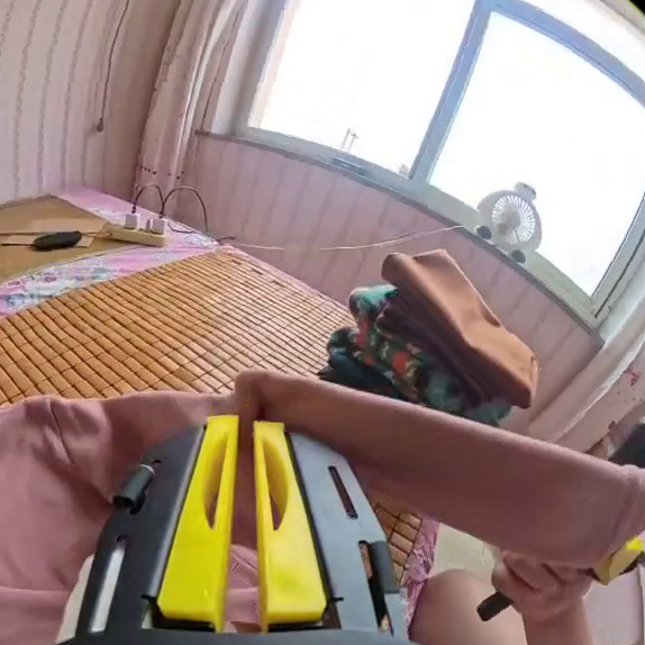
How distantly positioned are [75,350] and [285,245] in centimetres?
125.0

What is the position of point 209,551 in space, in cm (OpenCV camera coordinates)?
(-2.4, 5.1, 5.5)

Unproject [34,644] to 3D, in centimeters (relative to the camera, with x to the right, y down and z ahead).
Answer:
(-25.0, 27.0, 9.3)

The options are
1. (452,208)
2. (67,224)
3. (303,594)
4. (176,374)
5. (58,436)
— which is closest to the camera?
(303,594)

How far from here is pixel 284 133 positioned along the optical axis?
1.588 metres

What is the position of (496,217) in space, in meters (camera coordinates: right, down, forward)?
(0.701, -0.453, 1.207)

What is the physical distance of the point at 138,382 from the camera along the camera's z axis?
0.435 m

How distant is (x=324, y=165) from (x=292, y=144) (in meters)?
0.302

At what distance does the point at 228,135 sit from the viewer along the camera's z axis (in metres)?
1.540

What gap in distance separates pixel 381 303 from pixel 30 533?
563mm

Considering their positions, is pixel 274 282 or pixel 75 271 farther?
pixel 274 282

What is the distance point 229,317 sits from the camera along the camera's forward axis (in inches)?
27.22

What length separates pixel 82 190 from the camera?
50.38 inches

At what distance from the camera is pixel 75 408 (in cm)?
28.7

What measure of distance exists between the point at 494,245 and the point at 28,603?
1585 mm

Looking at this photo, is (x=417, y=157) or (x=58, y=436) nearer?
(x=58, y=436)

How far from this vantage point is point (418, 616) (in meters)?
0.297

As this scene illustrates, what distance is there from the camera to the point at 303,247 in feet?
5.102

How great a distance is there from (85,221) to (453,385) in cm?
121.6

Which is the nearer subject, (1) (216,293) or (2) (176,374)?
(2) (176,374)

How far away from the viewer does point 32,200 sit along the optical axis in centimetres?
103.8

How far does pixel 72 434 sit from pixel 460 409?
1.671 ft

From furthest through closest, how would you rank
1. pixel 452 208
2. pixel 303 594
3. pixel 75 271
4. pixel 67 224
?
pixel 452 208 → pixel 67 224 → pixel 75 271 → pixel 303 594
